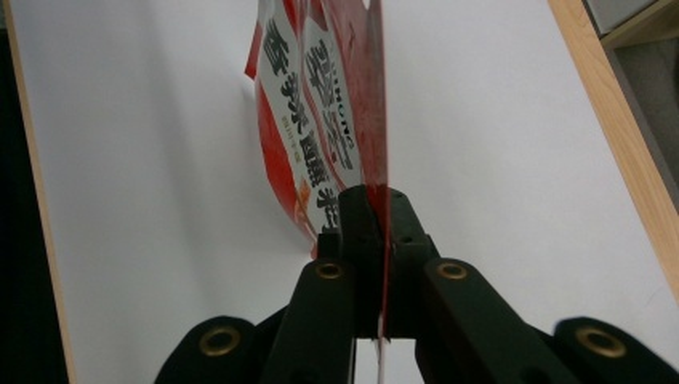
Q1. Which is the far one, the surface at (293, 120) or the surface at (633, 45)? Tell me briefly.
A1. Farther: the surface at (633, 45)

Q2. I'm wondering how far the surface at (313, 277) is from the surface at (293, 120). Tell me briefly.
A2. roughly 4.7 inches

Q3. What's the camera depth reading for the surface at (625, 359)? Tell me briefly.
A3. 2.0 inches from the camera.

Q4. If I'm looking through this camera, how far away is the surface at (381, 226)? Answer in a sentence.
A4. The camera is 3.4 inches from the surface at (381, 226).

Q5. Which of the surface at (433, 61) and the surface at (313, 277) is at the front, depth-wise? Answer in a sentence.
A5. It looks like the surface at (313, 277) is nearer.

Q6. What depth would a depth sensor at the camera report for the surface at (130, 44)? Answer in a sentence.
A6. I'd say 10.2 inches.

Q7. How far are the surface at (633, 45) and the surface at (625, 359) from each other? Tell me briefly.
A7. About 72.6 inches.

